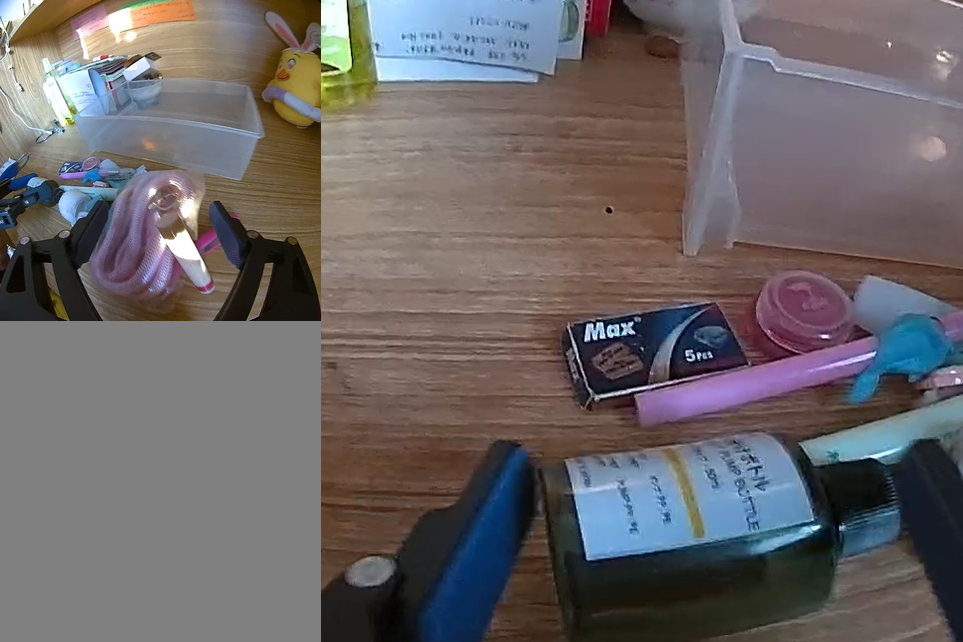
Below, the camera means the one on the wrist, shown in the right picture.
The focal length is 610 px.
Question: How long is the Max box at (654, 352), as best you can tell in cm?
Answer: around 5.0 cm

Question: Please identify which of the Max box at (654, 352) and the dark green bottle at (688, 545) is nearest the camera.
Answer: the dark green bottle

Question: Using depth, how far is the pink pen at (758, 381) from the dark green bottle at (688, 545) in cm?
Answer: around 7.3 cm

